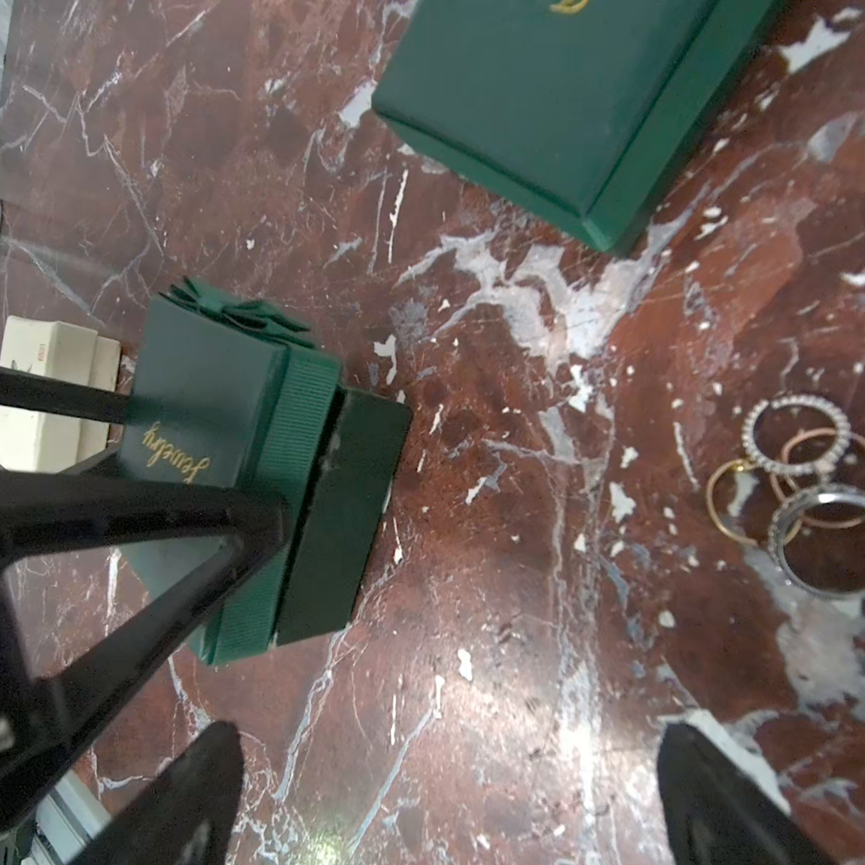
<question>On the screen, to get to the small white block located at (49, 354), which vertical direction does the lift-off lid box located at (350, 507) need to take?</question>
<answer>up</answer>
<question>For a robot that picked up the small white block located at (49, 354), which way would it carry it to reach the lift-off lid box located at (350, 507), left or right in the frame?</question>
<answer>right</answer>
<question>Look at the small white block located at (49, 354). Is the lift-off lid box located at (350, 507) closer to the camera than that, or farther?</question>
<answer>closer</answer>
